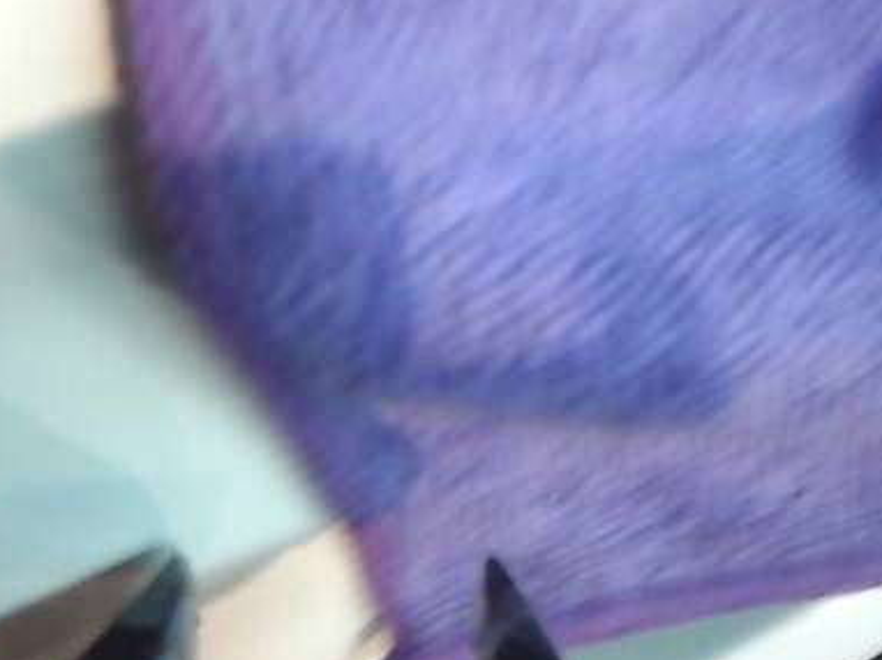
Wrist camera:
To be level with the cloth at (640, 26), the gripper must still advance 30 millimetres.
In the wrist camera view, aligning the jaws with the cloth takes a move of 28 millimetres to the right and 43 millimetres up.
